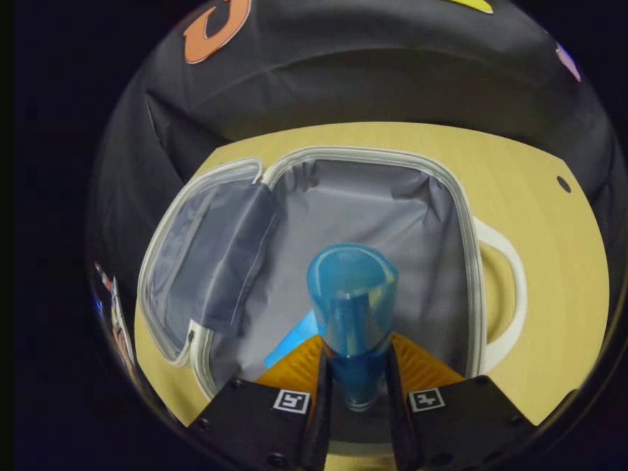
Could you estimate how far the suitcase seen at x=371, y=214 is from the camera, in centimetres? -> 27
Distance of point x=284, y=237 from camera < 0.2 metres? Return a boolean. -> False
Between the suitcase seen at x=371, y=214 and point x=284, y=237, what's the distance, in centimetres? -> 11
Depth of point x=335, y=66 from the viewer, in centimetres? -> 35
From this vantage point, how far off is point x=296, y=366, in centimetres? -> 10
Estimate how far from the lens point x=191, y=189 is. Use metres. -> 0.41
